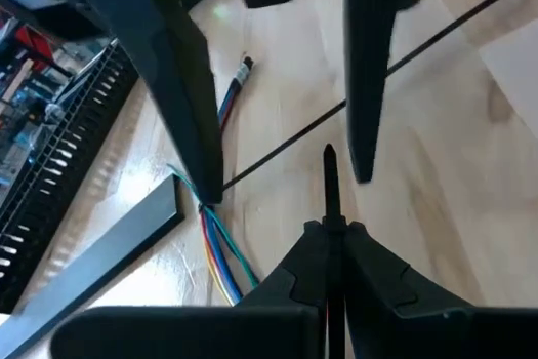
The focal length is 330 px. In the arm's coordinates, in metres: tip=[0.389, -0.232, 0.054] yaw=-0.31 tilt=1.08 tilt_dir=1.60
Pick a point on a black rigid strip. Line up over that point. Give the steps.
Black rigid strip: pixel (17, 236)
Where the gripper would land: (393, 293)
Error right in the image: about -0.425 m
Error up in the image: about 0.131 m
Image right, in the arm's axes = (cos(yaw), sin(yaw)) = (cos(-0.31), sin(-0.31)) = (0.952, -0.305)
Image up, in the arm's axes = (-sin(yaw), cos(yaw)) = (0.305, 0.952)
Move = error right * image right + error up * image up = -0.425 * (0.952, -0.305) + 0.131 * (0.305, 0.952) = (-0.365, 0.254) m
Goal = tip + move = (0.389, -0.232) + (-0.365, 0.254) = (0.024, 0.022) m
Length of the move = sqrt((-0.365)^2 + 0.254^2) = 0.445 m
Lined up before the move (within 0.02 m)? 0.445 >= 0.02, so no
